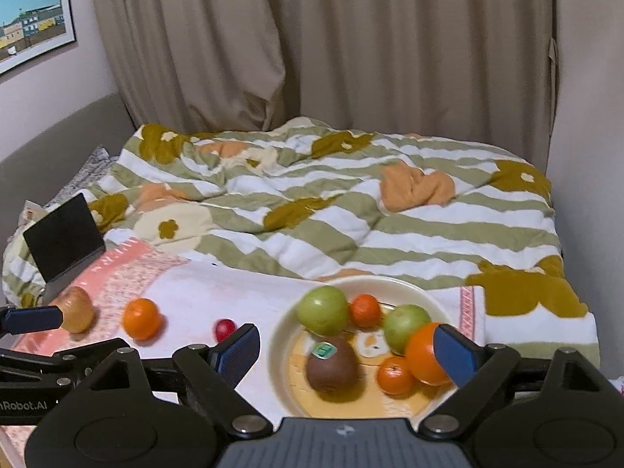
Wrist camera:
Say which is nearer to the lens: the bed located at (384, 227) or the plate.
plate

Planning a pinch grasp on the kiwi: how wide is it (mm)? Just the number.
53

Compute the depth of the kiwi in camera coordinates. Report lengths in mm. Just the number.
289

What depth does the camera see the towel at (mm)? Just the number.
427

